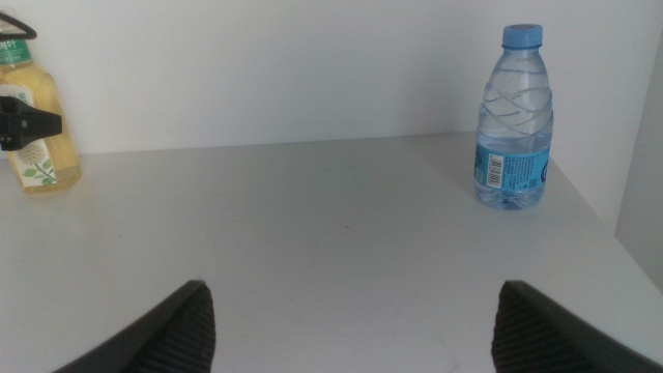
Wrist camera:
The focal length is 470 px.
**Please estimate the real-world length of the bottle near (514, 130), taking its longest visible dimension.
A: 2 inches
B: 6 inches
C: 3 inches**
B: 6 inches

